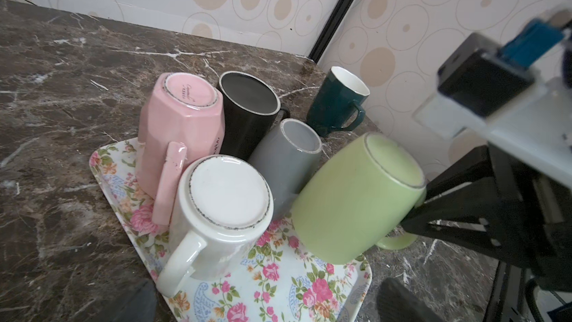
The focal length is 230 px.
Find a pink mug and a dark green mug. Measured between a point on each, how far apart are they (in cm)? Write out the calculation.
Pink mug: pixel (182, 117), depth ≈ 18.6 cm
Dark green mug: pixel (343, 91), depth ≈ 40.2 cm
Offset across the image ≈ 22.1 cm
Depth offset = 40.2 − 18.6 = 21.6 cm
Straight-line distance = √(offset across the image² + depth offset²) = √(22.1² + 21.6²) = 30.9 cm
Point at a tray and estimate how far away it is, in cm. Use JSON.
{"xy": [271, 316], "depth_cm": 22.1}
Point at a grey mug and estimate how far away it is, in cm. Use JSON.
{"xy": [284, 157], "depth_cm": 23.5}
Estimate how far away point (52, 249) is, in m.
0.187
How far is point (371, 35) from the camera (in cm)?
69.2
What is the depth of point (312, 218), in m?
0.215
